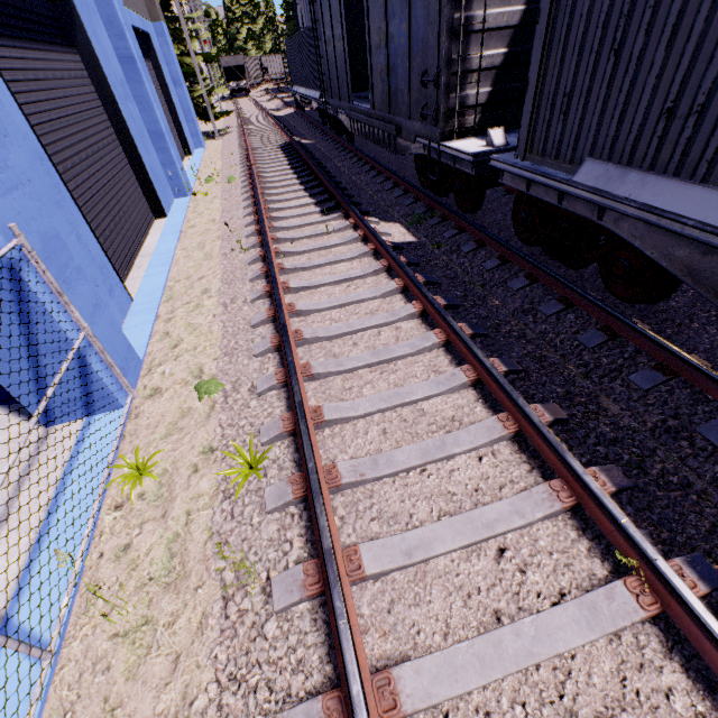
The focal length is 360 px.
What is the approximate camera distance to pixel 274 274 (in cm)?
608

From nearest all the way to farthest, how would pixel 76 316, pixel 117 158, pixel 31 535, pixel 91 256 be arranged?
1. pixel 31 535
2. pixel 76 316
3. pixel 91 256
4. pixel 117 158

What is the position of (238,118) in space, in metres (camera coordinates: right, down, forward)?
(-9.36, -18.67, 27.86)

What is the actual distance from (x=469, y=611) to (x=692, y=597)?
134cm

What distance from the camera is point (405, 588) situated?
2.65 metres

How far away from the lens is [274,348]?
4895 millimetres

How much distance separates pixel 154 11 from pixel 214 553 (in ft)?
75.1

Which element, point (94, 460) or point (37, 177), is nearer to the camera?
point (94, 460)

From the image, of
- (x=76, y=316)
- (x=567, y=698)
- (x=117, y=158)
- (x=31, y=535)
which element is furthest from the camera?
(x=117, y=158)

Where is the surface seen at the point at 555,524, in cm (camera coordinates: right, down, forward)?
(158, 133, 289)

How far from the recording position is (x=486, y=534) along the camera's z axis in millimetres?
2812

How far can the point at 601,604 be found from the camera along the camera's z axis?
238 centimetres

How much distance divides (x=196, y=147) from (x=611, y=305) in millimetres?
21745

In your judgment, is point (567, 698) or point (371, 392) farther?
point (371, 392)

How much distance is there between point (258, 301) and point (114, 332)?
83.5 inches

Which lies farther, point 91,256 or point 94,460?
point 91,256

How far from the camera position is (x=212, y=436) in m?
4.05

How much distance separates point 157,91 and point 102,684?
19917mm

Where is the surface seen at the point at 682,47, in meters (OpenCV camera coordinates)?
(2.95, -2.84, 3.27)

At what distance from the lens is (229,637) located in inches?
102

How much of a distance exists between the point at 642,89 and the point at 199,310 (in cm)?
653

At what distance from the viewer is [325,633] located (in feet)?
8.12

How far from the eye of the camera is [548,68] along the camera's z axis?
470 centimetres
